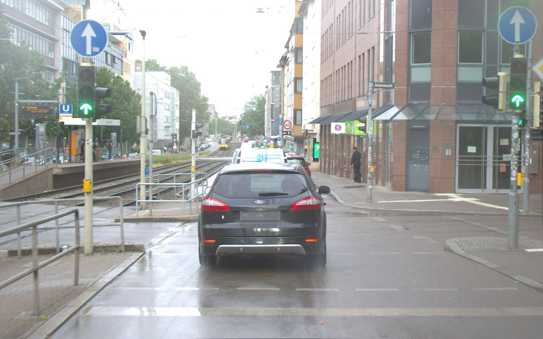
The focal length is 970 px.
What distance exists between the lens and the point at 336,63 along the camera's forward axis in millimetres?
66080

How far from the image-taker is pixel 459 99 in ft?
113

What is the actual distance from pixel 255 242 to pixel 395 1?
27920 millimetres

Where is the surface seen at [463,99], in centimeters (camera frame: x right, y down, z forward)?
(693, -236, 3454)

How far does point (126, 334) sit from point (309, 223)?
458cm

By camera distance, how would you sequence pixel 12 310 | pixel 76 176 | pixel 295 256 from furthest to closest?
pixel 76 176 > pixel 295 256 > pixel 12 310

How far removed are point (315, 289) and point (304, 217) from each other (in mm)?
953

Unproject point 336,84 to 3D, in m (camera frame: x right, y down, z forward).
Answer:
(4.55, -5.50, 66.02)

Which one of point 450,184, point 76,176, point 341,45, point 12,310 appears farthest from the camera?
point 341,45

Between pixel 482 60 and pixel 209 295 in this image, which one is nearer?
pixel 209 295

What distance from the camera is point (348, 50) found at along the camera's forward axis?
189 ft

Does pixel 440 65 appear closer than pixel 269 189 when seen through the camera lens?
No

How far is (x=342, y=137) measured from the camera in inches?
2461

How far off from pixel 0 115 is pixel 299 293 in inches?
2330

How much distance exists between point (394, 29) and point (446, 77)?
5133 millimetres

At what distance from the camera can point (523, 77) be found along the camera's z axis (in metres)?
34.7

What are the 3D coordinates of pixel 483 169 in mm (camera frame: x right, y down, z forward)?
(8789, 151, 39887)

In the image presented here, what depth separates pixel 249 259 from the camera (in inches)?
503

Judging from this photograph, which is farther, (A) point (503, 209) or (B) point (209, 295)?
(A) point (503, 209)

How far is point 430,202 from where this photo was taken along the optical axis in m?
29.9

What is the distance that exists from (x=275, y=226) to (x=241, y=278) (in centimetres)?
80

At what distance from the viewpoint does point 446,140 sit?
114ft

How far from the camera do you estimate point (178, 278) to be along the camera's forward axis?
40.8ft
